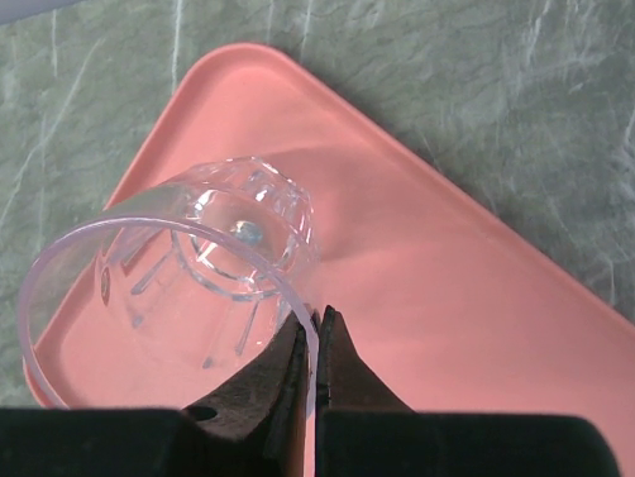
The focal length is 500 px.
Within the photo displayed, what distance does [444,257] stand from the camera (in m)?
0.222

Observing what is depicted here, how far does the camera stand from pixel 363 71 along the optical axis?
0.731ft

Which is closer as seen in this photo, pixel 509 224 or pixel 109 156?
pixel 509 224

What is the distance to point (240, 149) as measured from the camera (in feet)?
0.769

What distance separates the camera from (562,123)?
0.209 meters

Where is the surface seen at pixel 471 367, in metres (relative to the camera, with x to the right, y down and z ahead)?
(0.071, 0.060, 0.226)

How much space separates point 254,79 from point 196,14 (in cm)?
4.3

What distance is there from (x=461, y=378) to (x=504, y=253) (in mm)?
62

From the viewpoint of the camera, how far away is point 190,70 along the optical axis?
0.227 m

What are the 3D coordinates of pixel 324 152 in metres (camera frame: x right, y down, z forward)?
(0.003, -0.039, 0.226)

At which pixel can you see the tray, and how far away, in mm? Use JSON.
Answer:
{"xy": [487, 313], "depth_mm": 221}

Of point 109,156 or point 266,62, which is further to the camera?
point 109,156

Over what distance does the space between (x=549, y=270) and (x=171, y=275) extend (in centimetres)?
16.0

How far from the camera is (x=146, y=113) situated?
0.808 ft

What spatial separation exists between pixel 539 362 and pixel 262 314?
12.7cm

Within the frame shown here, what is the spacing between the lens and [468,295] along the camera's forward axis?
222 mm

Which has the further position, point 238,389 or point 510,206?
point 510,206

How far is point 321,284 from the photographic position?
9.24 inches
